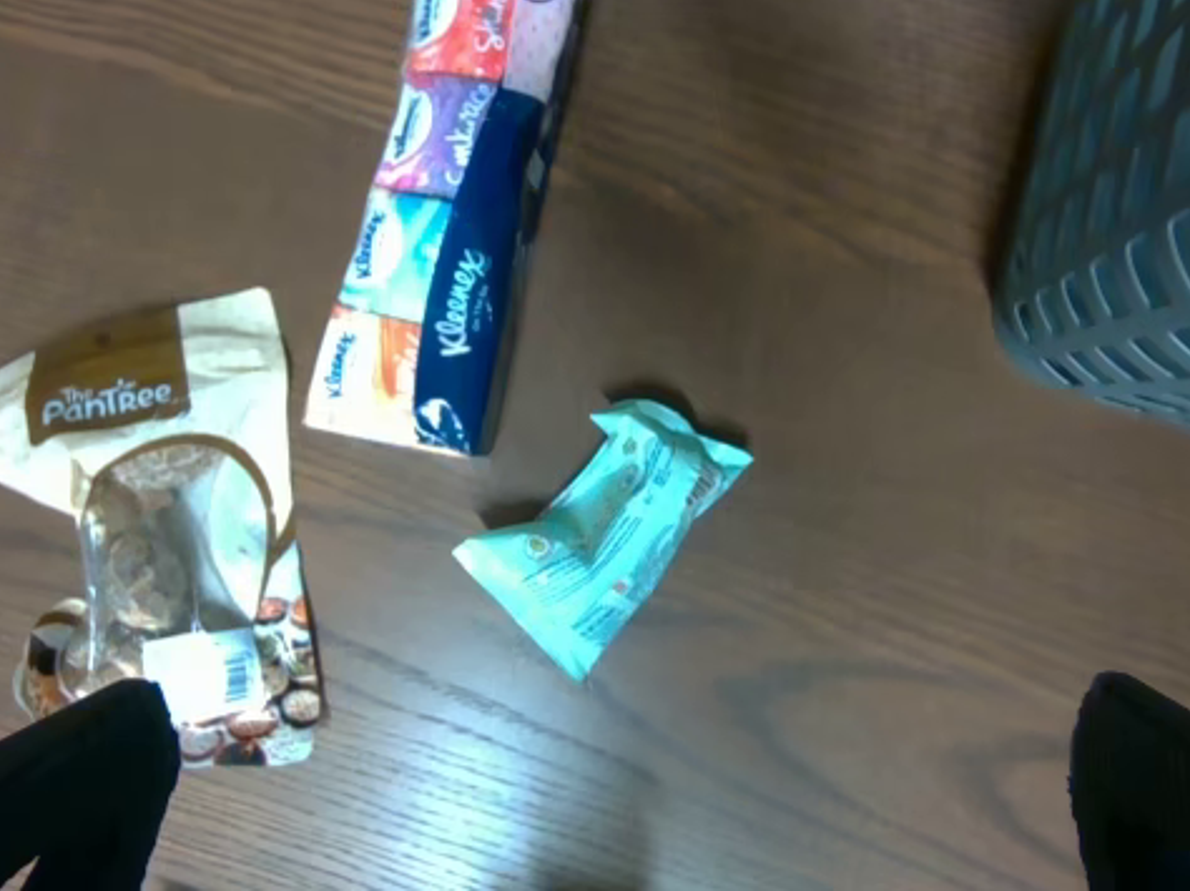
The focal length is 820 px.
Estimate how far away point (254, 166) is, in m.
0.408
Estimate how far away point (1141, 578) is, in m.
0.379
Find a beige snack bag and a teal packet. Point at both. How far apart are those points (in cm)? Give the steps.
Beige snack bag: at (126, 425), depth ≈ 36.0 cm
Teal packet: at (571, 565), depth ≈ 34.8 cm
Gap in the image plane ≈ 20.6 cm
Depth gap = 36.0 - 34.8 = 1.2 cm
Straight-line distance = √(gap in the image plane² + depth gap²) = √(20.6² + 1.2²) = 20.6 cm
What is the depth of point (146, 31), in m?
0.415
